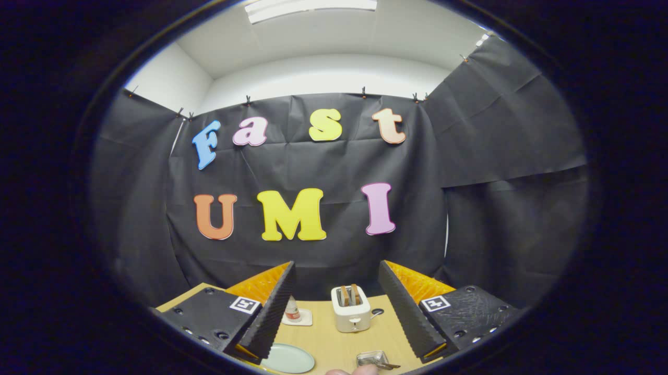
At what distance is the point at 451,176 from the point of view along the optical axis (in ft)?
2.57

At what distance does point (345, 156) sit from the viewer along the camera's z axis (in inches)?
35.99

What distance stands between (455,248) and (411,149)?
708mm

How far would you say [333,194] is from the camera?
34.15 inches

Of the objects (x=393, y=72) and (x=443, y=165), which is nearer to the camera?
(x=443, y=165)

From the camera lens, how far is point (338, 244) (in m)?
0.82

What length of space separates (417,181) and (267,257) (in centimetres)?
95.6

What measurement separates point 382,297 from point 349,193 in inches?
25.98

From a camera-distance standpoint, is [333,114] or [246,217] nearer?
[246,217]

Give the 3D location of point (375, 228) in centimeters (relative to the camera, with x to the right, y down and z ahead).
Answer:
(18.8, 22.1, 83.2)

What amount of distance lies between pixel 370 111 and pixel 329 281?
1.22m

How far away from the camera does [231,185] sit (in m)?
0.82

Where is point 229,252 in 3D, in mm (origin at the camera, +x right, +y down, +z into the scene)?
(-622, 400, 748)

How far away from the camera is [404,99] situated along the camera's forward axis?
3.371ft

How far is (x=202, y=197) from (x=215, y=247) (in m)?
0.36

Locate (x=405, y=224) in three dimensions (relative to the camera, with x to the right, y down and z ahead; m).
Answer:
(0.364, 0.207, 0.858)

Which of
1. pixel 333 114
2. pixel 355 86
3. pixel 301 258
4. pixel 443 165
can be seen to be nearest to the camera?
pixel 301 258

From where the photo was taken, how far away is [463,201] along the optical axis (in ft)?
2.29

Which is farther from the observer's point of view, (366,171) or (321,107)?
(321,107)

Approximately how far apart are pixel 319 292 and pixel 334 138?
3.295 feet

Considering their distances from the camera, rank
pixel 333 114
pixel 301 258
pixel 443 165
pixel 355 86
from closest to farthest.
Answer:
pixel 301 258 → pixel 443 165 → pixel 333 114 → pixel 355 86

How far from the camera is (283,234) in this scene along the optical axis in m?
0.81

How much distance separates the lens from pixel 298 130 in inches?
36.03
